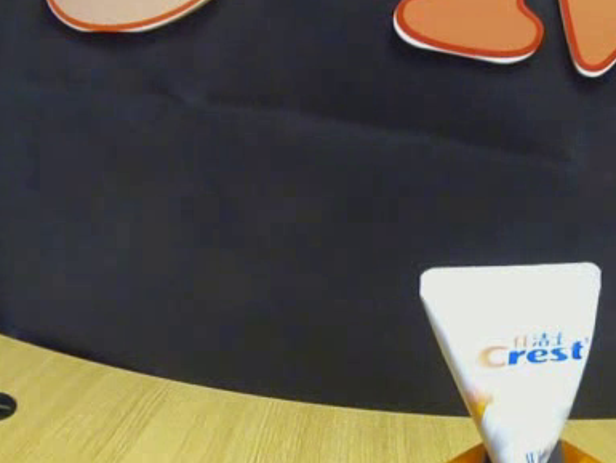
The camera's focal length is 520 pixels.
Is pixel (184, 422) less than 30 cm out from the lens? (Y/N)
N.
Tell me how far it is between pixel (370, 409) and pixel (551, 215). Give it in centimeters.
29.6 cm.
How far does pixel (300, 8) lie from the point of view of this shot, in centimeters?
41.5 cm.
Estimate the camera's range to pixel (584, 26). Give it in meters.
0.358 m.
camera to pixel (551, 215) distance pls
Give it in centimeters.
41.4 cm.
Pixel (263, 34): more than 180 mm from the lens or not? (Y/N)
Y.
